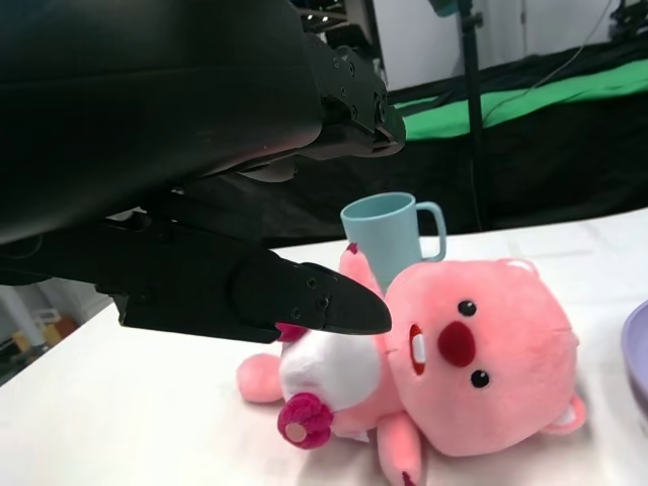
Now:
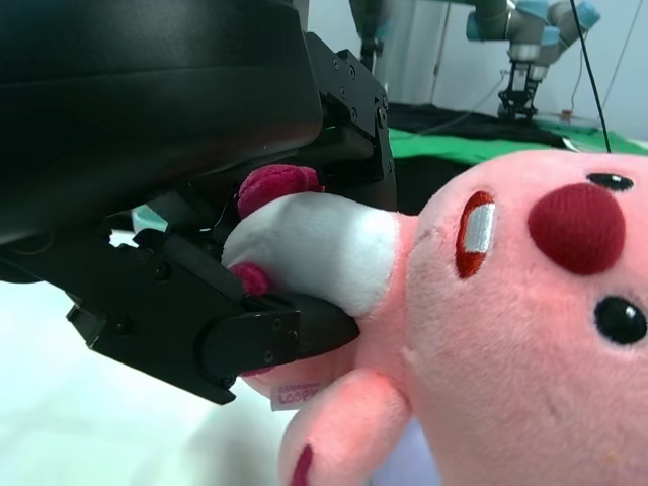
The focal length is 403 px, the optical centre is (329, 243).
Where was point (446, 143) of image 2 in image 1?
[566, 87]
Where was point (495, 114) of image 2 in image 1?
[609, 39]
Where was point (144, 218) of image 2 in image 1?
[353, 216]
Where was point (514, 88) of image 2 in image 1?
[628, 3]
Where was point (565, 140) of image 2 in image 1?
out of view
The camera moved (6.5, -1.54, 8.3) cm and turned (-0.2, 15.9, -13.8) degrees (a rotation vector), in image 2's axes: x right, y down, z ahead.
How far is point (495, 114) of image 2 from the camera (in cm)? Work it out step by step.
Match in image 1: (609, 39)
Lens distortion: small
Corrected for the turn = (609, 39) rotated by (0.2, -15.9, 13.8) degrees = (501, 117)
Disparity in x = 501 - 495 = 6 px, too small to triangulate
Estimated depth: about 125.7 cm
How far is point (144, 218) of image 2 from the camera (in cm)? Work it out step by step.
Match in image 1: (353, 216)
Lens distortion: small
Corrected for the turn = (353, 216) rotated by (0.2, -15.9, 13.8) degrees = (247, 207)
Disparity in x = 247 - 144 = 103 px
Pixels from centre = 247 - 329 = -82 px
Depth = (focal length * move right - pixels from centre * move ahead) / disparity = (403 * 6.5 - (-82) * 8.3) / 103 = (2619.5 - (-680.6)) / 103 = 3300.1 / 103 = 32.0 cm
